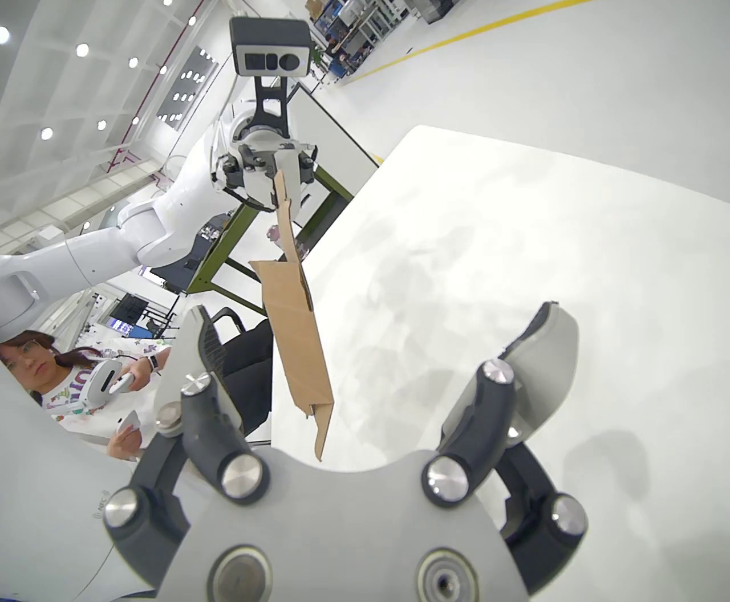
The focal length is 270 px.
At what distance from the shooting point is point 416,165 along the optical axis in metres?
0.536

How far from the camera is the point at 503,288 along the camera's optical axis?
0.281 meters

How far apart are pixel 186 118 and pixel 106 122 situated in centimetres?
134.2

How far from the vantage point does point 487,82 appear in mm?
1301

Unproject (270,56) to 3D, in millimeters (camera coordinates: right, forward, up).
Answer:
(-82, 228, 197)

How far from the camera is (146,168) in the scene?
5223 mm

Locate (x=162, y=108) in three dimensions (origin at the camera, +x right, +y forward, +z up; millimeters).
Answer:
(-3754, 4758, 3225)

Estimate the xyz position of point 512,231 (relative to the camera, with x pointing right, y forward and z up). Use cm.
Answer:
(16.8, 30.3, 5.8)

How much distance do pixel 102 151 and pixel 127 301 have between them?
3.080 metres

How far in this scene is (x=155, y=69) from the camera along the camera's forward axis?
454.9cm

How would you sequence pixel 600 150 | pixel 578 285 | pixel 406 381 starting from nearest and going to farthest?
1. pixel 578 285
2. pixel 406 381
3. pixel 600 150

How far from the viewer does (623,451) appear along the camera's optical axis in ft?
0.515

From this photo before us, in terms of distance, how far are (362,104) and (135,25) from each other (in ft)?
14.313

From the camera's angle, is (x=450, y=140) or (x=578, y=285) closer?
(x=578, y=285)

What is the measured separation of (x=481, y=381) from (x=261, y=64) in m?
0.299

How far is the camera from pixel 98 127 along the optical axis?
4.278m

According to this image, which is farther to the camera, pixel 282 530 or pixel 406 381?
pixel 406 381

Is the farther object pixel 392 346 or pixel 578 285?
pixel 392 346

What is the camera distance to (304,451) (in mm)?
389

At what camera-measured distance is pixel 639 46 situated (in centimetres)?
77.4

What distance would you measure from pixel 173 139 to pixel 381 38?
4387mm

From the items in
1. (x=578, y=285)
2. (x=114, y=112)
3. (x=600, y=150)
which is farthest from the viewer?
(x=114, y=112)

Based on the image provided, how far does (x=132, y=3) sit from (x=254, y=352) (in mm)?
5871
